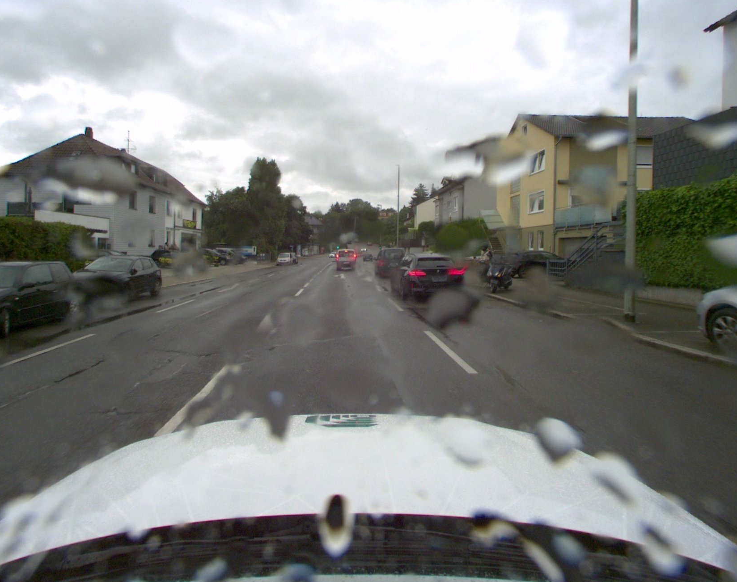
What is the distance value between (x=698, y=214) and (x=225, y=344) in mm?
11131

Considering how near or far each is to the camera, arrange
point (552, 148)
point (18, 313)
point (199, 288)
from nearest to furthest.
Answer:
point (18, 313), point (199, 288), point (552, 148)

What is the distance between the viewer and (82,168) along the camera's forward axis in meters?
28.6

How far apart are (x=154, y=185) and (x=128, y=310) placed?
95.0 ft

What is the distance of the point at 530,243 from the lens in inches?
1278

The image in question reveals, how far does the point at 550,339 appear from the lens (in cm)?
778

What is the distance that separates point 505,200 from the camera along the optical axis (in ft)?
121

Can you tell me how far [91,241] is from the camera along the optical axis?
647 inches

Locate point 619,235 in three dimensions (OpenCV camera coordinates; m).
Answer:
(7.89, -1.79, 14.39)

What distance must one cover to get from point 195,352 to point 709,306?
7.63m

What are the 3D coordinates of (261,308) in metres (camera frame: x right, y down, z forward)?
(-3.05, 0.46, 12.02)

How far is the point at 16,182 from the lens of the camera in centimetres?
2806

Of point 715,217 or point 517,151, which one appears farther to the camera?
point 517,151

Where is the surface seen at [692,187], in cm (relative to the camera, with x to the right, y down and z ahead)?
(775, -251, 1096)

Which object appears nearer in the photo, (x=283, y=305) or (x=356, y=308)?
(x=356, y=308)

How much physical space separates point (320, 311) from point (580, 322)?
5891 mm

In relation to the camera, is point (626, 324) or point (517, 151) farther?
point (517, 151)

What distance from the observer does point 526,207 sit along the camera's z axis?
3282cm

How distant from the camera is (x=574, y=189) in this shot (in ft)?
94.0

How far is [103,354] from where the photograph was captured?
21.7ft

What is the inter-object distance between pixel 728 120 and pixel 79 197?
34.4 m

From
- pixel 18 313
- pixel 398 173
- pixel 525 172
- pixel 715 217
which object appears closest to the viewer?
pixel 18 313

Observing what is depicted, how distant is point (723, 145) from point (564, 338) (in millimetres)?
7369
